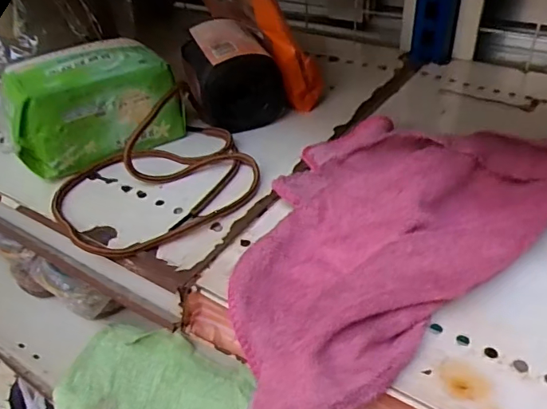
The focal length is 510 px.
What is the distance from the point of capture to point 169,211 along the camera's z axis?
1.059 ft

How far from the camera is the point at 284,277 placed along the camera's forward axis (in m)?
0.26

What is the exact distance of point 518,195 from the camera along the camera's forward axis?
1.003 ft

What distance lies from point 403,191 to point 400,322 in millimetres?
81

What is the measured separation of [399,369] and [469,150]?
0.15 metres

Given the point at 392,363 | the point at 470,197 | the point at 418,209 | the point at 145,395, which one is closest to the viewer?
the point at 392,363

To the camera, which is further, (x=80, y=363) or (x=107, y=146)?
(x=80, y=363)

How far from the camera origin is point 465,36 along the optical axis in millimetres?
477

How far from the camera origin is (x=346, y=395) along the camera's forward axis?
20.9 centimetres

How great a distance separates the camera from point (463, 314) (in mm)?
245

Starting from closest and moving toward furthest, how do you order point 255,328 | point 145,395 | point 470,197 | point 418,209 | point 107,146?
point 255,328
point 418,209
point 470,197
point 107,146
point 145,395

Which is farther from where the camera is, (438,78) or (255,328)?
(438,78)

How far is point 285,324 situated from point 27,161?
8.96 inches

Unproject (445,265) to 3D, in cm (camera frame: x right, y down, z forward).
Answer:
(8.3, 3.0, 24.6)

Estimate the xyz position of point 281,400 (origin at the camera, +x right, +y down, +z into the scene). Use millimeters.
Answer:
(4, 87, 226)

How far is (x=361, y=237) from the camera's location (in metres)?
0.27

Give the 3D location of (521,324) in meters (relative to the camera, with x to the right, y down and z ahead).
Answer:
(0.116, 0.056, 0.239)

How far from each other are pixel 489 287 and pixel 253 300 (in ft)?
0.39

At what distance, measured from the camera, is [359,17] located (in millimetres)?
574

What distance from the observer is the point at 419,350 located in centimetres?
22.9

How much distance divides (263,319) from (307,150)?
15.4 cm

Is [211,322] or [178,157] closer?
[211,322]

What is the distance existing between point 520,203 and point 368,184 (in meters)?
0.09
